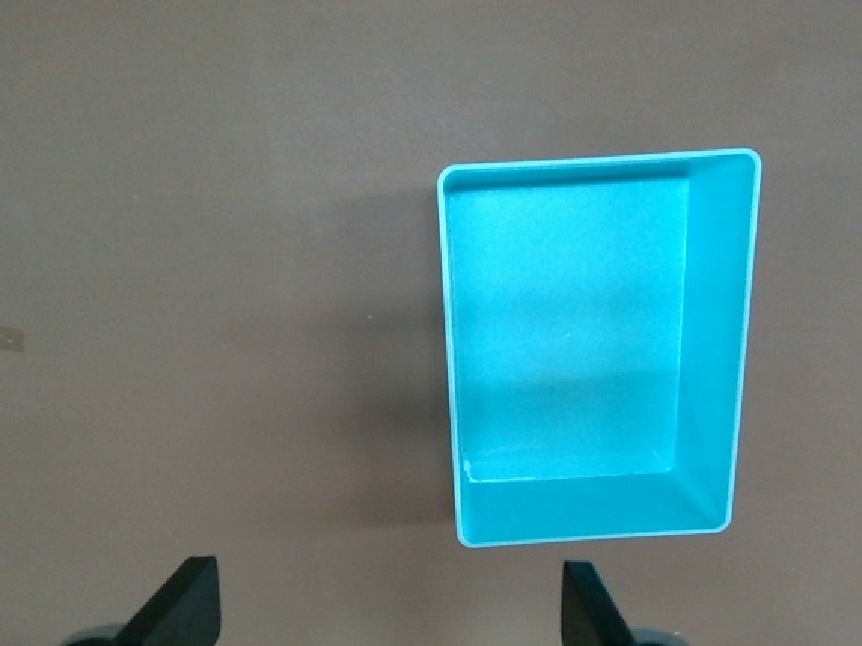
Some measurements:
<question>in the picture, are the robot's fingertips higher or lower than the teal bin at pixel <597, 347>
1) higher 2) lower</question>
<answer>2</answer>
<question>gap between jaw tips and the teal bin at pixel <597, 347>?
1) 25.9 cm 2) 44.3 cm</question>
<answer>2</answer>
